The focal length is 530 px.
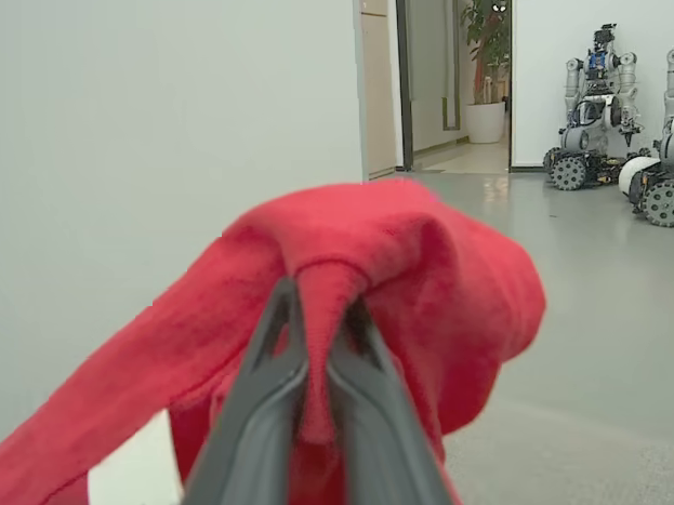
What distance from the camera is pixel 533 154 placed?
161.53 inches

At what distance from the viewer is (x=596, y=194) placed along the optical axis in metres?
3.354

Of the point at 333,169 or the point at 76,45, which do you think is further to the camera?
the point at 333,169

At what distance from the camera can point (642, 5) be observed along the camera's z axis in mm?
3444

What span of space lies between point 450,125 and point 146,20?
15.147 feet

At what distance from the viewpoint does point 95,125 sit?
1.995 feet

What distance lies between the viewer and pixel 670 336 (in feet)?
5.374

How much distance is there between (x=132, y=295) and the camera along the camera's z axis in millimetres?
668

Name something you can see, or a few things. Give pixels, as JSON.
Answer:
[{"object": "red garment", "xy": [356, 248]}]

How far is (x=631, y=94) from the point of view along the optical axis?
353.6 centimetres

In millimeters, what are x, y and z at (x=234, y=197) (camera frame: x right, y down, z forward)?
(-156, -85, 803)

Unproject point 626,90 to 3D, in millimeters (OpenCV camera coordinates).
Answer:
(1858, -1044, 3539)

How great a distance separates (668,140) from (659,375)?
5.806 feet

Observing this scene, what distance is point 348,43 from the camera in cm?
100.7

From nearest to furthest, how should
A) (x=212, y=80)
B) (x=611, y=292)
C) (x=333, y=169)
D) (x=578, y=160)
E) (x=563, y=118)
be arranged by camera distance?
(x=212, y=80) → (x=333, y=169) → (x=611, y=292) → (x=578, y=160) → (x=563, y=118)

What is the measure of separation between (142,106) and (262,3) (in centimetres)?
28.5

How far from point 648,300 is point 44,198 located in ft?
6.356

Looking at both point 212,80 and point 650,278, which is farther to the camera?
point 650,278
